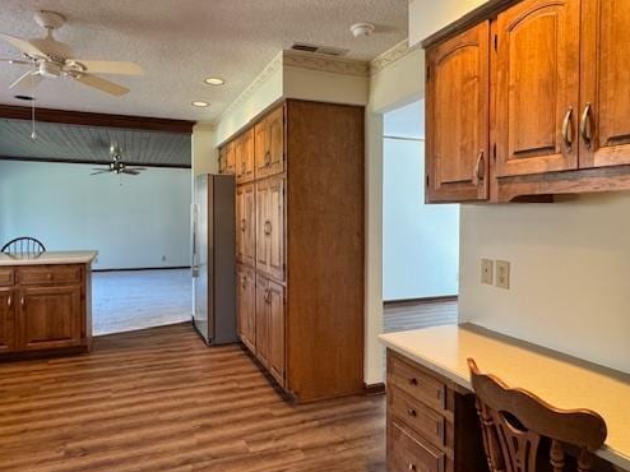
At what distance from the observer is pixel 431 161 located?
2.03 m

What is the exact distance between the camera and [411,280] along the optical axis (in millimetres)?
6637

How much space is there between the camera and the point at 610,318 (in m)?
1.60

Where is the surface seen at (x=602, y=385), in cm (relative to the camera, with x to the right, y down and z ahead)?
(93, 48, 147)

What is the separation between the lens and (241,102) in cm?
413

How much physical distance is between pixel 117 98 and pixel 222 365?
2.68m

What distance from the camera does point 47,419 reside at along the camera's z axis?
2979 millimetres

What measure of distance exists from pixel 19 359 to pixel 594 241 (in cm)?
460

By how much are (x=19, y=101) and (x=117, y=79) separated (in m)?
1.42

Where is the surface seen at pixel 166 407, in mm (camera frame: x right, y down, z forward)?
(-1042, 1200, 3162)

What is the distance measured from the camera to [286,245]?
3.20m

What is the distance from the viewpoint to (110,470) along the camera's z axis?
240 cm

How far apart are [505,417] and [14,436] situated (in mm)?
2848

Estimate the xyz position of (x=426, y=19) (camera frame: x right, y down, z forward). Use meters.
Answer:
(0.51, -0.98, 2.01)

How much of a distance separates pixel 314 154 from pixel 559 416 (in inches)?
94.4

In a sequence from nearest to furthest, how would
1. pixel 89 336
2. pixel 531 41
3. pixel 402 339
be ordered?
pixel 531 41
pixel 402 339
pixel 89 336

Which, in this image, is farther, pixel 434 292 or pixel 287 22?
pixel 434 292

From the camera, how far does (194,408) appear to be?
3.14 metres

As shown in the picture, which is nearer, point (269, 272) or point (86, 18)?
point (86, 18)

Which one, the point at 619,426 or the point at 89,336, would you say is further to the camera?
the point at 89,336

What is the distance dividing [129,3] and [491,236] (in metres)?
2.21

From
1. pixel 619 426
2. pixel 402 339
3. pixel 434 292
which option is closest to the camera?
pixel 619 426

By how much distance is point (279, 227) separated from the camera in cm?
329
